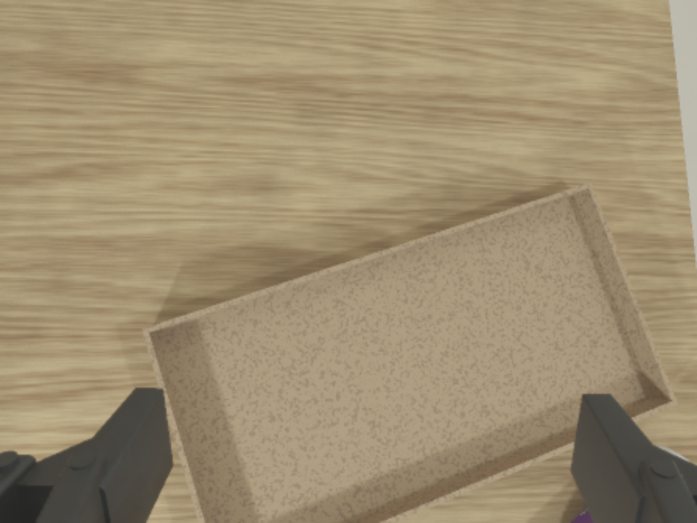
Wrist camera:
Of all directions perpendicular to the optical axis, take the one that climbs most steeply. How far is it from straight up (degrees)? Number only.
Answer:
81
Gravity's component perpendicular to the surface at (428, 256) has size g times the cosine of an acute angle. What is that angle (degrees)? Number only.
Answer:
0
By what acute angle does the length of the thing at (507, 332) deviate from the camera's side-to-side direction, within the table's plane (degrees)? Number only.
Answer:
19
